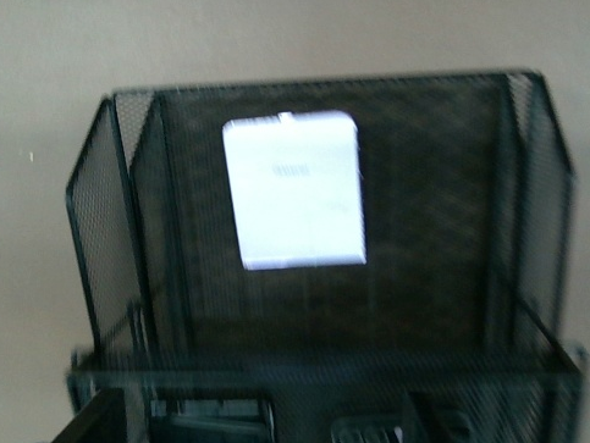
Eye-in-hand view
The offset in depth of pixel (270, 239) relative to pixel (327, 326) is -0.094 m.
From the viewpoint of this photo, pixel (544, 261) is 0.245 m away.
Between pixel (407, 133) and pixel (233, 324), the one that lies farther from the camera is pixel (233, 324).
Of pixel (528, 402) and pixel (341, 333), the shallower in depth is pixel (528, 402).
